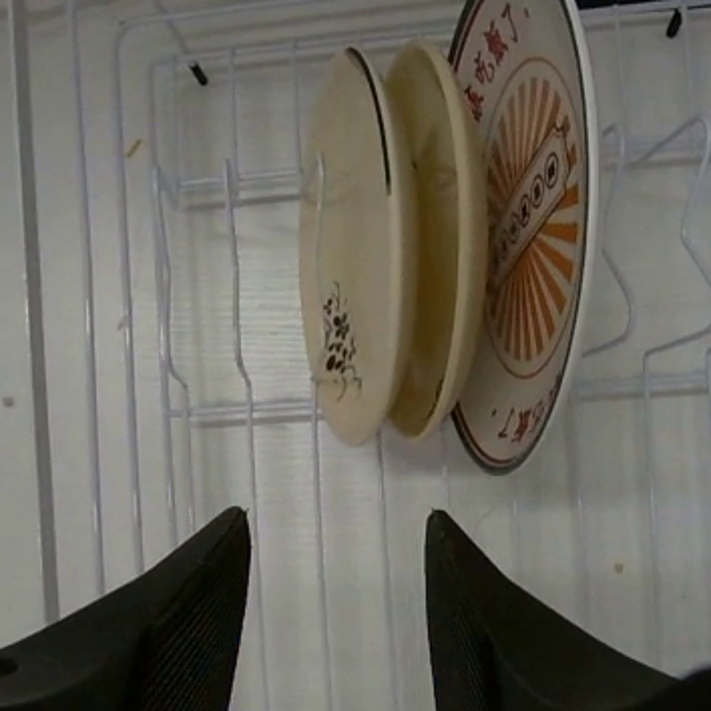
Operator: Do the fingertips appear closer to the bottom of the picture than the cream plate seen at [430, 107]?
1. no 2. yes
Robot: 2
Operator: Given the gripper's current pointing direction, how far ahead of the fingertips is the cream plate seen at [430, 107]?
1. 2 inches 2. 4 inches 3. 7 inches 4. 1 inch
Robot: 3
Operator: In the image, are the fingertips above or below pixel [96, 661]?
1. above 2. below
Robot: 1
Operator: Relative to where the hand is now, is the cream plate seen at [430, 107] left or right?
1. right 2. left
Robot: 1
